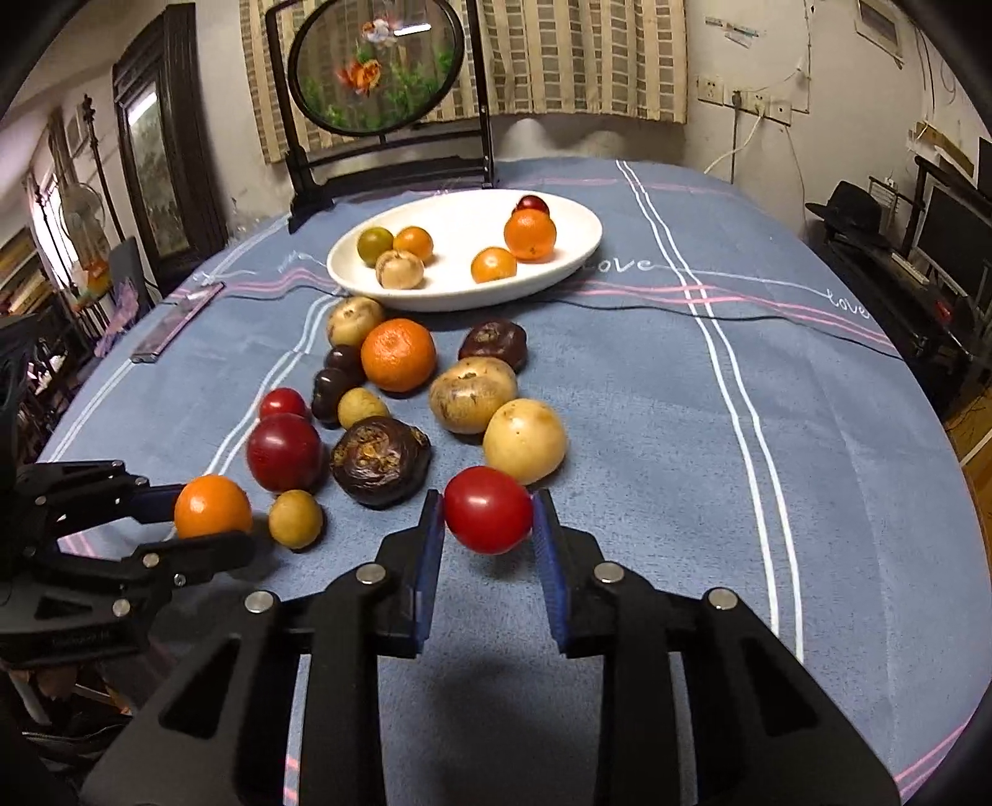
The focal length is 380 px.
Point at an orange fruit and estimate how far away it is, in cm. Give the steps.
Location: (397, 351)
Opposite edges: (362, 364), (435, 346)
Size in pixels = sqrt((435 - 362)**2 + (364 - 346)**2) = 75 px
True size ~ 4.4 cm
Distance from the camera = focal length * true size / size in pixels = 380 * 4.4 / 75 = 22.3 cm
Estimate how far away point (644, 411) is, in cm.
19.1
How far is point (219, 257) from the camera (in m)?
0.48
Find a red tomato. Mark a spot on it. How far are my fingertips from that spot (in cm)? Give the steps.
Where the fingertips would meet: at (494, 510), depth ~ 12.9 cm
Red tomato: at (487, 510), depth ~ 11.7 cm
Ahead = object depth - fingertip depth = 11.7 - 12.9 = -1.2 cm
Right of the fingertips ~ -0.2 cm
Down from the fingertips ~ -0.3 cm
Total distance = sqrt(ahead**2 + right**2 + down**2) = sqrt((-1.2)**2 + (-0.2)**2 + (-0.3)**2) = 1.3 cm
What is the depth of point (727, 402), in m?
0.19
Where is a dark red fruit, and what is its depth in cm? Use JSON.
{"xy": [284, 443], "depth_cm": 16.1}
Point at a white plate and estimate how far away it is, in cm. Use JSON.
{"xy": [463, 222], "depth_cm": 39.8}
